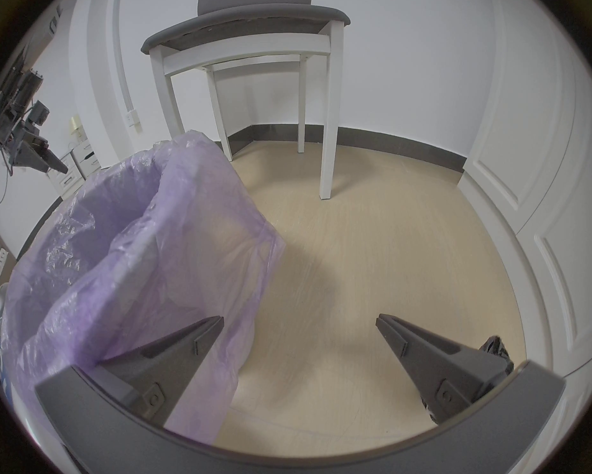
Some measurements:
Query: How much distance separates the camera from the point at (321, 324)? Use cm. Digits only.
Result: 24.4
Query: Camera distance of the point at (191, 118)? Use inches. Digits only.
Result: 22.0
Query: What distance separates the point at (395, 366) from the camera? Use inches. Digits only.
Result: 7.4
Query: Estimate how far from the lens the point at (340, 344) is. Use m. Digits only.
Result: 0.221
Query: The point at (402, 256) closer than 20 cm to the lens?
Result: no
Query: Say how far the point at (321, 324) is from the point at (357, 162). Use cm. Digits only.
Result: 63.2
